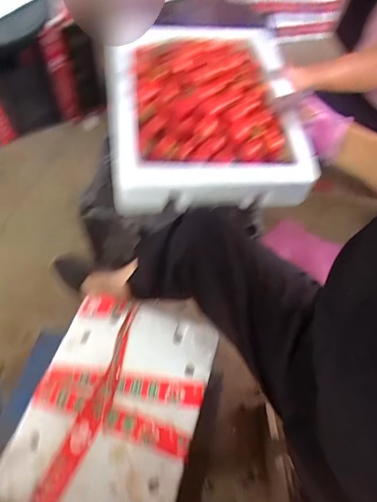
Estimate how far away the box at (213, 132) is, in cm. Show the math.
Opposite edges: (110, 152), (315, 153)
Real span ≈ 31.1 cm
Span in pixels = sqrt((315 - 110)^2 + (153 - 152)^2) = 205 px
Focal length ≈ 390 px
Distance = focal length * real span / span in pixels = 390 * 31.1 / 205 = 59.2 cm
